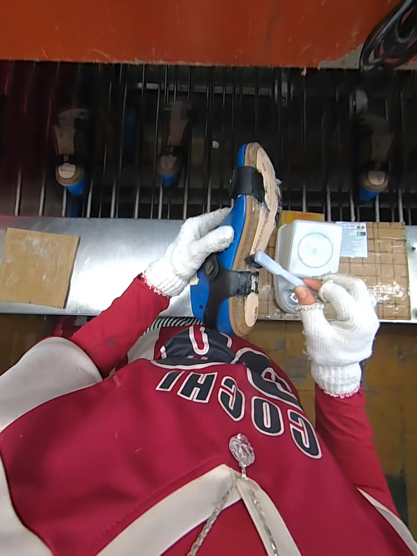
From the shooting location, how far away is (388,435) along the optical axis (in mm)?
1339

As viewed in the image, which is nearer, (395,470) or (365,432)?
(365,432)

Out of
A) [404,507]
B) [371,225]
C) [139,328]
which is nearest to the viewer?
[139,328]

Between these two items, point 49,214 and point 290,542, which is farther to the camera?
point 49,214

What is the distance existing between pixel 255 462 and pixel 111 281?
50.7 centimetres

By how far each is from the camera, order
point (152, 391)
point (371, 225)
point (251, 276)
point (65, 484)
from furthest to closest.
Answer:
point (371, 225)
point (251, 276)
point (152, 391)
point (65, 484)

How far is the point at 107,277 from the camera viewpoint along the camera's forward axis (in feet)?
1.936

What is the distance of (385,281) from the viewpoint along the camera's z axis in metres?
0.577

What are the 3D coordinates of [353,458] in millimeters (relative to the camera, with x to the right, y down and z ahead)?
(179, 223, 300)

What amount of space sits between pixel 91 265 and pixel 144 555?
0.561 m

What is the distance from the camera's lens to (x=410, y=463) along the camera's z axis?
128.0cm

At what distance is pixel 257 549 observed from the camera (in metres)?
0.134

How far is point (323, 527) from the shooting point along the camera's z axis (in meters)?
0.161

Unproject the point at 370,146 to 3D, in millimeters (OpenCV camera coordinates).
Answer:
(408, -331, 612)

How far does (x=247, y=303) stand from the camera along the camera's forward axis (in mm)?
286

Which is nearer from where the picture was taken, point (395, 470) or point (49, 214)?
point (49, 214)

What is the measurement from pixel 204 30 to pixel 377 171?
492mm

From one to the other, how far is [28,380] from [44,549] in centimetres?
14.2

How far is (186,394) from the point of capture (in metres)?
0.232

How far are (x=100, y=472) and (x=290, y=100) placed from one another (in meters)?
1.136

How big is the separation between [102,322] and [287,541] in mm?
285

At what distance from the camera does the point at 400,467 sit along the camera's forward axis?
129.2 cm

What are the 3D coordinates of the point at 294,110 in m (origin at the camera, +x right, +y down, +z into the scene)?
(0.320, -0.625, 0.906)
